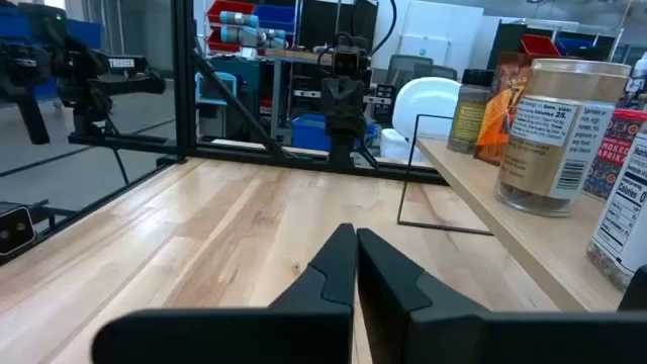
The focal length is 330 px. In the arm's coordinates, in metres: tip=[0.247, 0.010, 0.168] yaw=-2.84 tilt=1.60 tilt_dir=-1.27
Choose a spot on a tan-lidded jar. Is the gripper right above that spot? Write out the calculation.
Tan-lidded jar: at (571, 95)
Where the gripper would land: below the picture
Error right in the picture ≈ 0.151 m
Error up in the picture ≈ 0.129 m
Picture right, in the arm's axes = (cos(yaw), sin(yaw)) = (cos(-2.84), sin(-2.84)) = (-0.955, -0.297)
Picture up, in the arm's axes = (-sin(yaw), cos(yaw)) = (0.297, -0.955)
Move = error right * picture right + error up * picture up = 0.151 * (-0.955, -0.297) + 0.129 * (0.297, -0.955) = (-0.106, -0.168) m
Target = tip + move = (0.247, 0.010) + (-0.106, -0.168) = (0.141, -0.158) m
Length of the move = sqrt((-0.106)^2 + (-0.168)^2) = 0.199 m
Lined up (within 0.02 m)? 0.199 >= 0.02, so no
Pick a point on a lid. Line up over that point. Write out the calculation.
Lid: at (477, 77)
Where the gripper would land: below the picture
Error right in the picture ≈ 0.175 m
Error up in the picture ≈ 0.332 m
Picture right, in the arm's axes = (cos(yaw), sin(yaw)) = (cos(-2.84), sin(-2.84)) = (-0.955, -0.297)
Picture up, in the arm's axes = (-sin(yaw), cos(yaw)) = (0.297, -0.955)
Move = error right * picture right + error up * picture up = 0.175 * (-0.955, -0.297) + 0.332 * (0.297, -0.955) = (-0.069, -0.369) m
Target = tip + move = (0.247, 0.010) + (-0.069, -0.369) = (0.178, -0.359) m
Length of the move = sqrt((-0.069)^2 + (-0.369)^2) = 0.375 m
Lined up before the move (within 0.02 m)? 0.375 >= 0.02, so no
